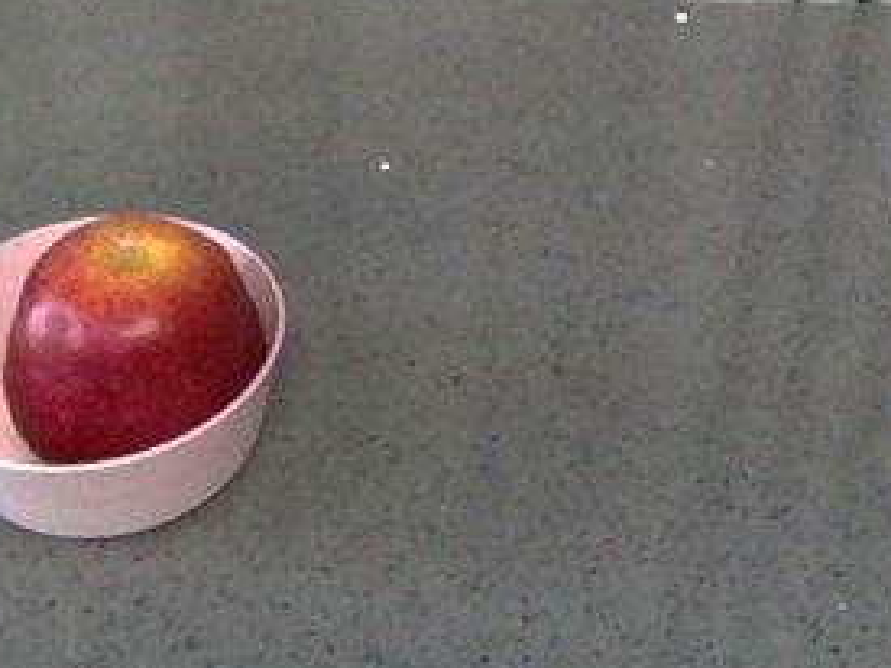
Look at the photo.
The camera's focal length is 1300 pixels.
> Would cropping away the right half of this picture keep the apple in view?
Yes.
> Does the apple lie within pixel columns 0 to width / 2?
Yes.
